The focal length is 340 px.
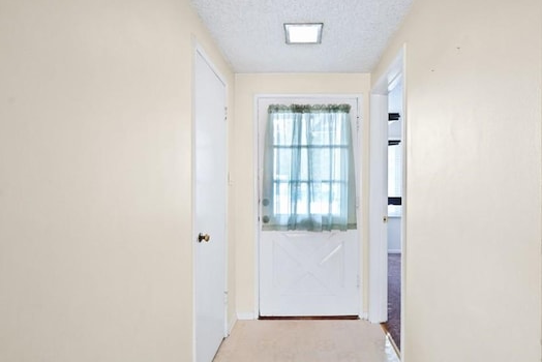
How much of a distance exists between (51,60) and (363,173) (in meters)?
2.69

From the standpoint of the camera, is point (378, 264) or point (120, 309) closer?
point (120, 309)

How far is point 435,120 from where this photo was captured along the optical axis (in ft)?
5.27

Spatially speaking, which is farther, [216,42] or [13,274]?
[216,42]

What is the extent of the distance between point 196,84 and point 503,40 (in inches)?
61.8

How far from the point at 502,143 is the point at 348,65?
2.07 m

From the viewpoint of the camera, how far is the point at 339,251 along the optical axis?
322 centimetres

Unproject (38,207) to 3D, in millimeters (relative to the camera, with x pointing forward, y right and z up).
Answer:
(859, -576, -66)

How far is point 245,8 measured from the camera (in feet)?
6.54

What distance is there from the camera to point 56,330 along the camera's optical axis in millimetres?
921

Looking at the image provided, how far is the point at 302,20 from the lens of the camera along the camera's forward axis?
212cm

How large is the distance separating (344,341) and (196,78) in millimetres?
2281

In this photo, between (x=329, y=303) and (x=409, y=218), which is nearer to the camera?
(x=409, y=218)

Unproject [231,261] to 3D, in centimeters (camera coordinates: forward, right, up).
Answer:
(304, -35, -72)

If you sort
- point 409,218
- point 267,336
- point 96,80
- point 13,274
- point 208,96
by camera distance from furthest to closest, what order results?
point 267,336 > point 208,96 > point 409,218 > point 96,80 > point 13,274

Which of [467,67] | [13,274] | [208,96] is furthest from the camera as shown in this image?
[208,96]

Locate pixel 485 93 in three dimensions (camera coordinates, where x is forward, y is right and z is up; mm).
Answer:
(1168, 748, 304)

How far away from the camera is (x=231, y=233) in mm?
3056

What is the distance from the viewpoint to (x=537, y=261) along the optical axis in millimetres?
917

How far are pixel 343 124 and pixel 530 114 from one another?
2229mm

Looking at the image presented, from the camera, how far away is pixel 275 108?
318cm

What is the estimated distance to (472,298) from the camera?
1256mm

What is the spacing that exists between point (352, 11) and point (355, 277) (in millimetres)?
2286
